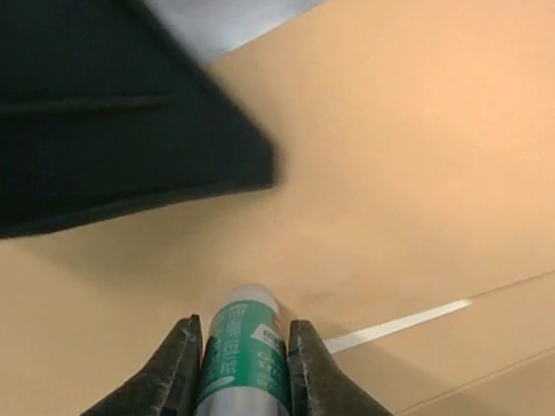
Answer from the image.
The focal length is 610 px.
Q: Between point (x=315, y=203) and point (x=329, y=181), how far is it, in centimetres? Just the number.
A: 0.7
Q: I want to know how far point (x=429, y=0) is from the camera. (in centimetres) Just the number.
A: 16.4
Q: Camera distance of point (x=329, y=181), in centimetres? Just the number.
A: 16.7
